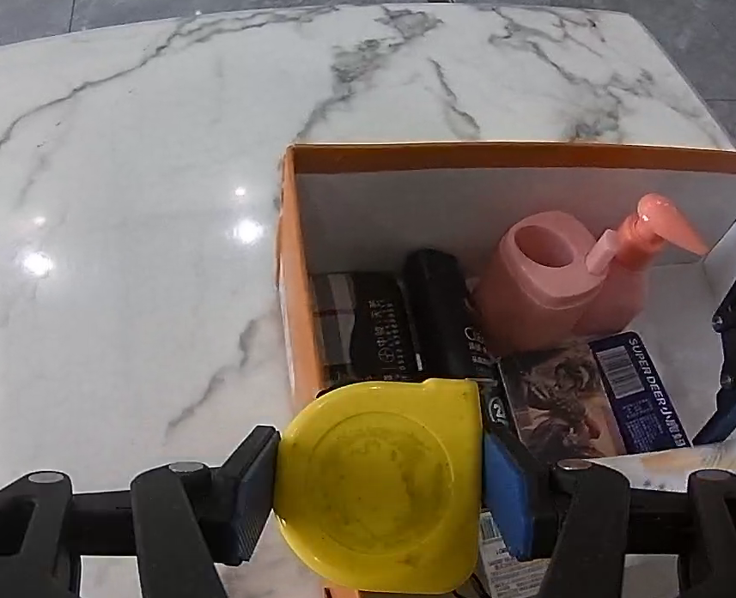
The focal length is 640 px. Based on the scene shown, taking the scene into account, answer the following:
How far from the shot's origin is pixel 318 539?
13.0cm

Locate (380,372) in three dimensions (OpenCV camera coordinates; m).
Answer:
(0.006, 0.036, 0.310)

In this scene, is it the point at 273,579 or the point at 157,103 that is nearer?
the point at 273,579

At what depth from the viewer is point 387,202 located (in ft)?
0.969

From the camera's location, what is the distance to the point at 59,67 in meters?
0.431

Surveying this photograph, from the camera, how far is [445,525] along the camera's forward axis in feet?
0.417

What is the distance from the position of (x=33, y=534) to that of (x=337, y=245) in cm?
25.2

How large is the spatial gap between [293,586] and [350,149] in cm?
18.7

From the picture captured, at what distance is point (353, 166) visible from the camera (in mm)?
269

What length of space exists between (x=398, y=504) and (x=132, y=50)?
0.441 metres

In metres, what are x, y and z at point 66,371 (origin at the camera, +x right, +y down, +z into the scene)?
(-0.160, 0.039, 0.312)

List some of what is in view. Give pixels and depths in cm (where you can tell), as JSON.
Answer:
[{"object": "orange box", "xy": [297, 316]}, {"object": "yellow tape measure", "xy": [383, 487], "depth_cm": 13.1}, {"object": "marble table", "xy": [39, 196], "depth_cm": 36.7}]

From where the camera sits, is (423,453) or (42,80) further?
(42,80)

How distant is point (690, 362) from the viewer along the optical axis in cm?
36.4

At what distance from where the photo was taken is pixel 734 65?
133.1 centimetres

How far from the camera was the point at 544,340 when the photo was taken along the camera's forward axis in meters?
0.323

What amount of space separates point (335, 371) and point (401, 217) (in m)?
0.081

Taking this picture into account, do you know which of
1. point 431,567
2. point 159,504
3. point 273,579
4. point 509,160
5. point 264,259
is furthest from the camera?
point 264,259
